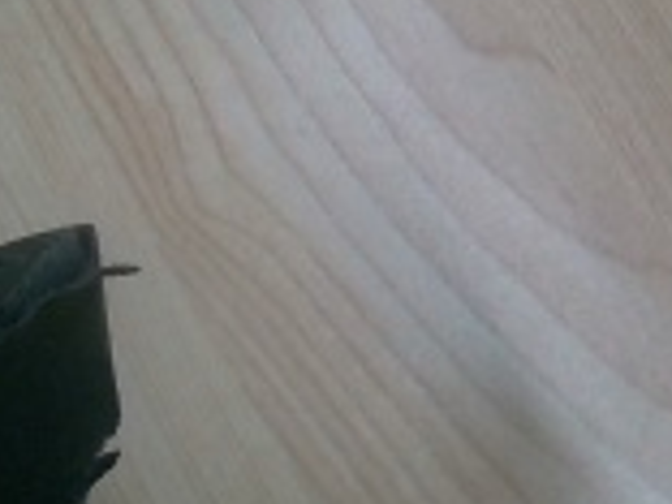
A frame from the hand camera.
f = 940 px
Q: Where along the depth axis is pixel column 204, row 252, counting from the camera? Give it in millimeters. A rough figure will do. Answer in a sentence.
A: The depth at pixel column 204, row 252 is 180 mm.
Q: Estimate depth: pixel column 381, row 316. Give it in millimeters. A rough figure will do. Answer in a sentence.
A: The camera sees pixel column 381, row 316 at a depth of 179 mm.
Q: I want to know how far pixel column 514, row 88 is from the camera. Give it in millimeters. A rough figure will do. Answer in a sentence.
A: In camera coordinates, pixel column 514, row 88 has a depth of 187 mm.
